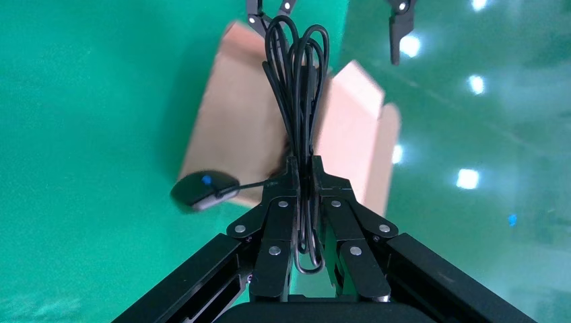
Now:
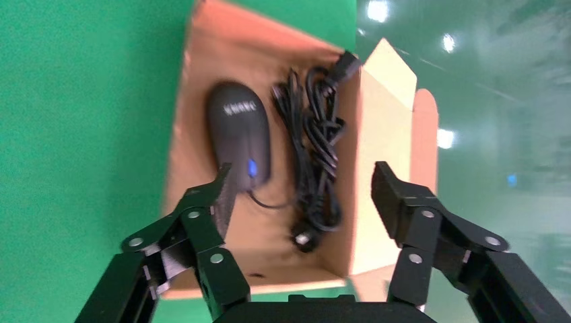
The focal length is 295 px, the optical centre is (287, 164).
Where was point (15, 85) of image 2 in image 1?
[124, 61]
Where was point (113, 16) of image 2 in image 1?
[179, 30]
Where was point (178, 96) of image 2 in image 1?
[209, 81]
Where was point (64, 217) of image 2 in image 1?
[135, 136]
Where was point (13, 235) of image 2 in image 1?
[110, 140]
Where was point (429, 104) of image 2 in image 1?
[392, 117]
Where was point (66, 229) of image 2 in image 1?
[135, 143]
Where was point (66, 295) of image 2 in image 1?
[129, 180]
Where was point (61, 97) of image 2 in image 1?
[145, 71]
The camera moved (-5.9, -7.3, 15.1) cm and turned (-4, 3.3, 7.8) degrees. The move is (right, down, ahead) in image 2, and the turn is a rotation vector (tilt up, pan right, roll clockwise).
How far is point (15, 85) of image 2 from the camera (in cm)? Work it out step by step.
Match in image 1: (124, 61)
Lens distortion: small
Without the rotation = (124, 61) rotated by (4, -3.3, -7.8) degrees = (82, 59)
Parallax in x = 82 − 15 = 67 px
Pixels from centre = 82 − 287 = -205 px
Depth = (focal length × move right − pixels from centre × move ahead) ÷ parallax = (295 × (-5.9) − (-205) × 15.1) ÷ 67 = (-1740.5 − (-3095.5)) ÷ 67 = 1355 ÷ 67 = 20.2 cm
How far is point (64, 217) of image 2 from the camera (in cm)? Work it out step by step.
Match in image 1: (135, 136)
Lens distortion: small
Without the rotation = (135, 136) rotated by (4, -3.3, -7.8) degrees = (108, 137)
Parallax in y = 137 − 217 = -80 px
Pixels from centre = 137 − 164 = -27 px
Depth = (focal length × move down − pixels from centre × move ahead) ÷ parallax = (295 × (-7.3) − (-27) × 15.1) ÷ (-80) = (-2153.5 − (-407.7)) ÷ (-80) = -1745.8 ÷ (-80) = 21.8 cm
